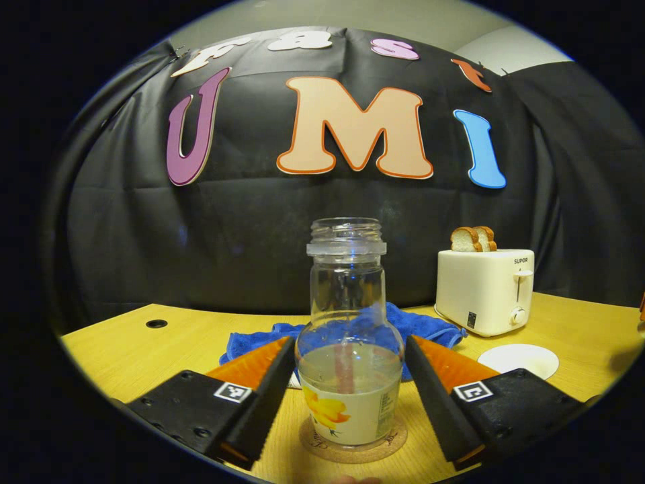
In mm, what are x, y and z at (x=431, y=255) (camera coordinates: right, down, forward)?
(248, 33, 443)

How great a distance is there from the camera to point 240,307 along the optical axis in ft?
1.484

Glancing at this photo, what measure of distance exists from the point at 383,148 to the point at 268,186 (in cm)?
26.9

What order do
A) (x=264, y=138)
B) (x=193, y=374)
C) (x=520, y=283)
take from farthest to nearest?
(x=264, y=138), (x=520, y=283), (x=193, y=374)

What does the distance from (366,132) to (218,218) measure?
1.288 feet

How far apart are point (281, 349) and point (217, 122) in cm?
55.8

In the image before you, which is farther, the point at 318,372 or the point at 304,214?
the point at 304,214

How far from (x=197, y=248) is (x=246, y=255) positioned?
130 mm

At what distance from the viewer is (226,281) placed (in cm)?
44.9

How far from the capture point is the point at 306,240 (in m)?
0.444

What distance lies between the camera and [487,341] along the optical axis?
0.221 m

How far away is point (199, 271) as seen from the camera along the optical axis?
0.447m

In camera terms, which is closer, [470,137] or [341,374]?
[341,374]

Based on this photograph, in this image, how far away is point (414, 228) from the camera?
0.445 metres

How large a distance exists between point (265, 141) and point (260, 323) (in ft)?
1.438

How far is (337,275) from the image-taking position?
0.107 metres

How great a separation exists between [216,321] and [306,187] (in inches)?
14.73

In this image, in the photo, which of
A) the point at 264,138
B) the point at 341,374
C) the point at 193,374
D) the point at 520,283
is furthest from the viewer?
the point at 264,138

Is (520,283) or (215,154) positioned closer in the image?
(520,283)

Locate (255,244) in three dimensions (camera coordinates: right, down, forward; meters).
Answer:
(-0.143, 0.005, 0.444)

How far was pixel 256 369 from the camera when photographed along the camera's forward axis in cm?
9.4

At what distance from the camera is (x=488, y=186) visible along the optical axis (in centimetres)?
40.2

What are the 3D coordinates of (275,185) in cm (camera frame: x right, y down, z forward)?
(-10.1, -13.5, 43.3)
